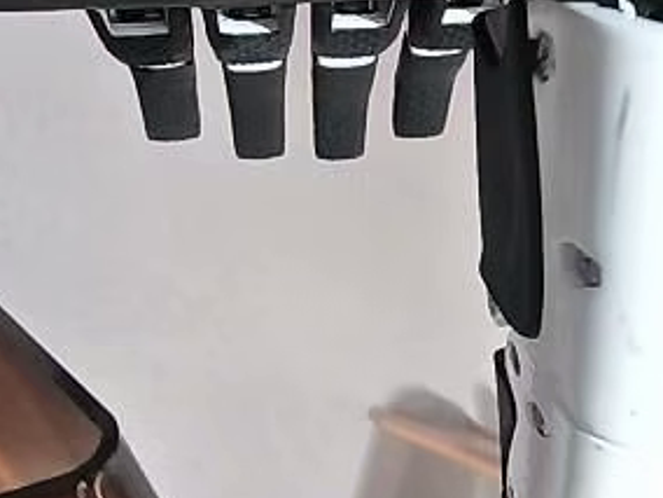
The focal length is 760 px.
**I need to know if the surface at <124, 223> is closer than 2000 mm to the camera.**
Yes.

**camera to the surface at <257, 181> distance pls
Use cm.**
93.6 cm.

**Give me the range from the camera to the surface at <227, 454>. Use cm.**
95.6 cm.

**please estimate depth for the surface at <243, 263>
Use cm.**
93.7 cm.

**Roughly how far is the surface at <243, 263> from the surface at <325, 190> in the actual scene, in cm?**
17.4 cm.

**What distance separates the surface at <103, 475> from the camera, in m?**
0.405 m.

